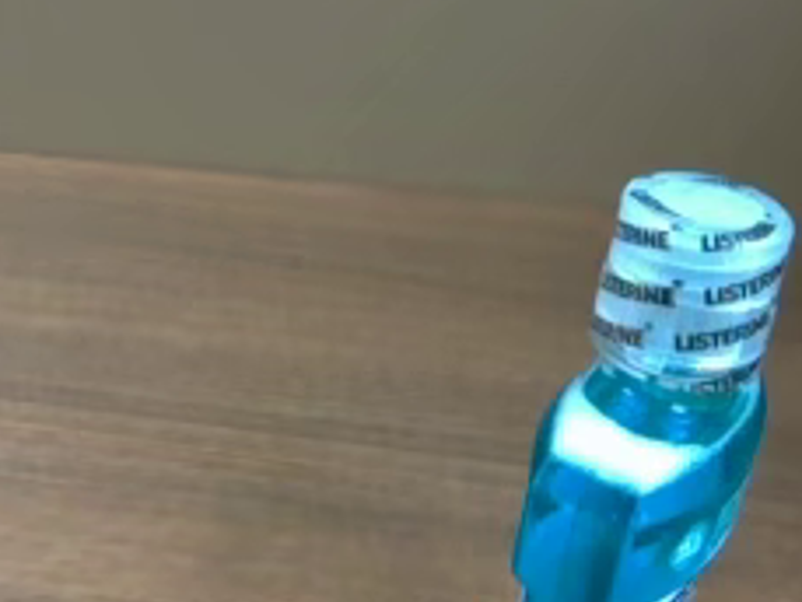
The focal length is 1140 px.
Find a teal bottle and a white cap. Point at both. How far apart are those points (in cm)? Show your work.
Teal bottle: at (649, 432), depth ≈ 21.0 cm
White cap: at (705, 232), depth ≈ 20.0 cm
Difference across the image ≈ 3.8 cm
Depth difference = 21.0 − 20.0 = 1.0 cm
Distance = √(difference across the image² + depth difference²) = √(3.8² + 1.0²) = 3.9 cm
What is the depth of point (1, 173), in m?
0.615
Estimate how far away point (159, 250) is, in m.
0.549
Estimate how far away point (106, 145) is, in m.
0.634
